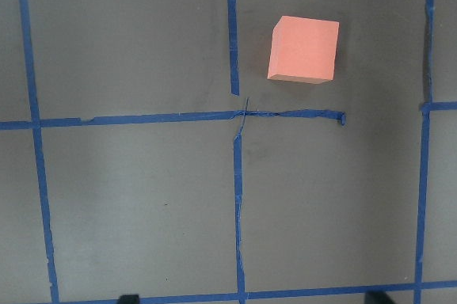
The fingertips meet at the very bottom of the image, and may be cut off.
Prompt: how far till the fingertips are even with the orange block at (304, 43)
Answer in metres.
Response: ~0.239 metres.

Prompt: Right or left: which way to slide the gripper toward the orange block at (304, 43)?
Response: Right.

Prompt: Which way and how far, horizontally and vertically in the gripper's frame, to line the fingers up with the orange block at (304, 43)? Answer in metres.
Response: Right by 0.071 metres / up by 0.164 metres.

